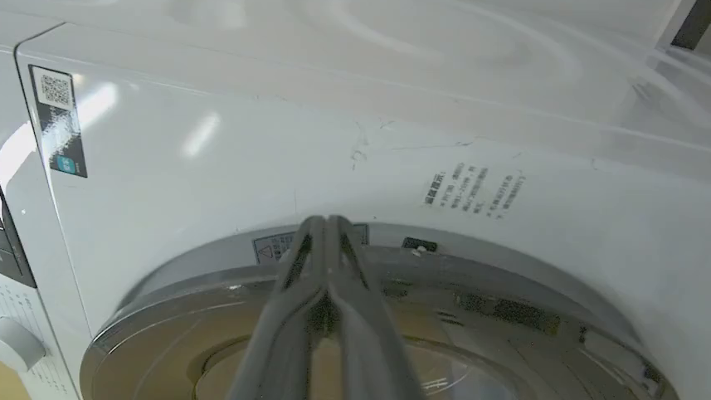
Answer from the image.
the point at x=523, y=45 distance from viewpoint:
42 centimeters.
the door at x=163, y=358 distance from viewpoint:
28 centimeters.
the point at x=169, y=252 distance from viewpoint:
26 centimeters.
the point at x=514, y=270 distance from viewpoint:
23 centimeters.
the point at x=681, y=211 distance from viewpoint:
23 centimeters.
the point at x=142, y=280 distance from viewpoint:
28 centimeters.
